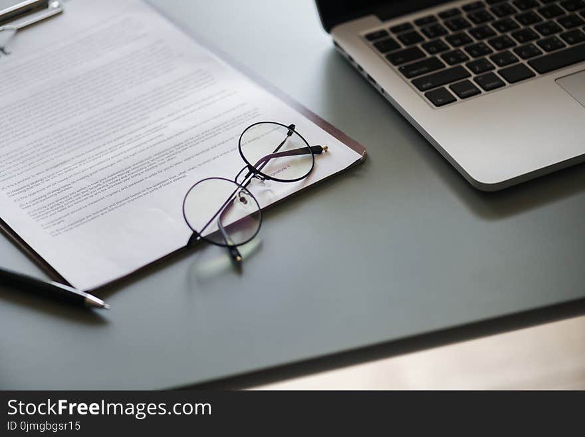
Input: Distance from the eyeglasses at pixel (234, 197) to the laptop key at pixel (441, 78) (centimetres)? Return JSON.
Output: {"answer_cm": 19.2}
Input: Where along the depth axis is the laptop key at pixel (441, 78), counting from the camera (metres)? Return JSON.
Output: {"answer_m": 0.740}
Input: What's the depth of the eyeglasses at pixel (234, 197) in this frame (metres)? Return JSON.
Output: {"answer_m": 0.679}
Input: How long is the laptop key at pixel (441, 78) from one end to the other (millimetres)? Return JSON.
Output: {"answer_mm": 44}
